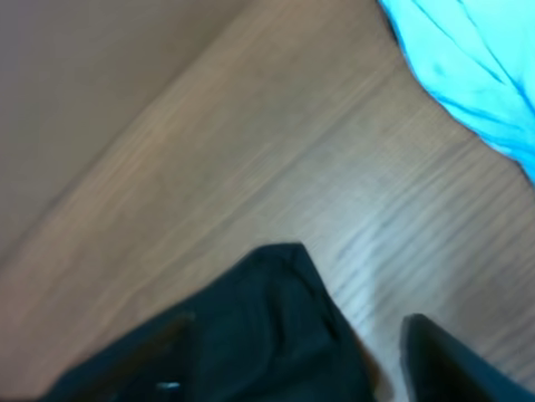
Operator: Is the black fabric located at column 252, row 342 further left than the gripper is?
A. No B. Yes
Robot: B. Yes
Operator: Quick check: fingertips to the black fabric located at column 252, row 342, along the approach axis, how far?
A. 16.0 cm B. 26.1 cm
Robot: A. 16.0 cm
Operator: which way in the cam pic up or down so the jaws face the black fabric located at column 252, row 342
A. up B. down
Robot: B. down
